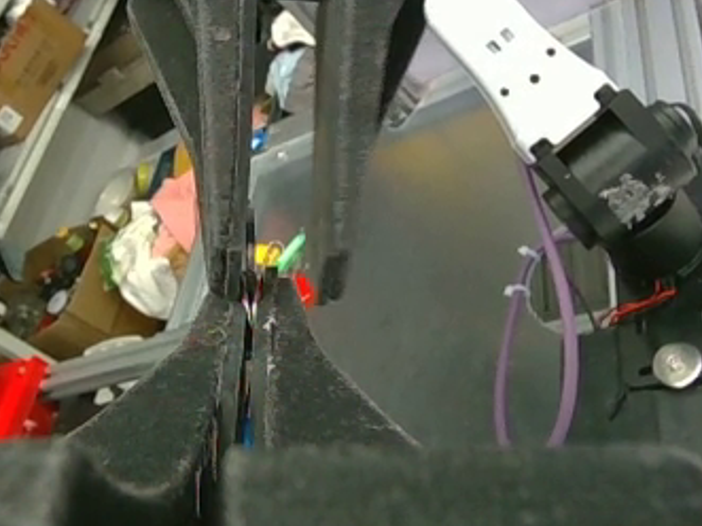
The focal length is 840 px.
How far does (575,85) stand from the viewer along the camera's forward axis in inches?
19.00

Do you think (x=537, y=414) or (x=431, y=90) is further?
(x=431, y=90)

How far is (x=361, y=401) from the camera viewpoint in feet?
0.297

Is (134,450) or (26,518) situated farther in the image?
(134,450)

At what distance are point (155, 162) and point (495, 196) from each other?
2.083 metres

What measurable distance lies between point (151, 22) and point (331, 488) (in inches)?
5.66

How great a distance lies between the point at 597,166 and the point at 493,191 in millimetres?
244

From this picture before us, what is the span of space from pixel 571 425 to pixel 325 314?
0.278 metres

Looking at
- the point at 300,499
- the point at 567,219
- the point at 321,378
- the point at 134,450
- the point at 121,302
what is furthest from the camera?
the point at 121,302

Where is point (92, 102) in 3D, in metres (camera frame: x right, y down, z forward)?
(-0.915, -0.564, 2.851)

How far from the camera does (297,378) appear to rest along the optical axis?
0.097 meters

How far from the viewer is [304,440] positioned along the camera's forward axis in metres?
0.079

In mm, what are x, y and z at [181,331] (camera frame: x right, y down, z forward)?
(-178, 71, 871)

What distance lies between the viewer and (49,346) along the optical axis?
2157mm

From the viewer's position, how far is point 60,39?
238.0 centimetres

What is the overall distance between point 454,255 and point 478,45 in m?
0.260

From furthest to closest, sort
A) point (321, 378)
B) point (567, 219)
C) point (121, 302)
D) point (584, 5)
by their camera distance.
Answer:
1. point (121, 302)
2. point (584, 5)
3. point (567, 219)
4. point (321, 378)

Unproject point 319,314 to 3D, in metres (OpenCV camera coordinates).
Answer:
(-0.031, 0.047, 0.782)

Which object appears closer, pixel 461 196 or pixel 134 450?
pixel 134 450

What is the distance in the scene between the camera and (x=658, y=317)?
558 millimetres

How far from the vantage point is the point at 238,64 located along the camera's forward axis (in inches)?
4.74

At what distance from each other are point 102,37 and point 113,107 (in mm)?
289

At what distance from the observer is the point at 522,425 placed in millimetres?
586
